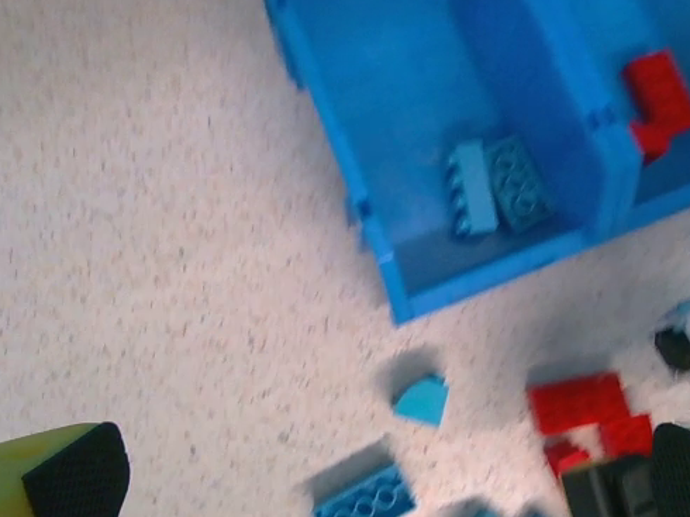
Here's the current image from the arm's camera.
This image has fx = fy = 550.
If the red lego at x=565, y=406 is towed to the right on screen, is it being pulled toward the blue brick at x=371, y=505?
No
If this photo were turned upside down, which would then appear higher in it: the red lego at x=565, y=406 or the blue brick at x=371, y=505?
The blue brick
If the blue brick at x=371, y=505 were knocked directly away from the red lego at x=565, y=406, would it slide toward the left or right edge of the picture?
Left
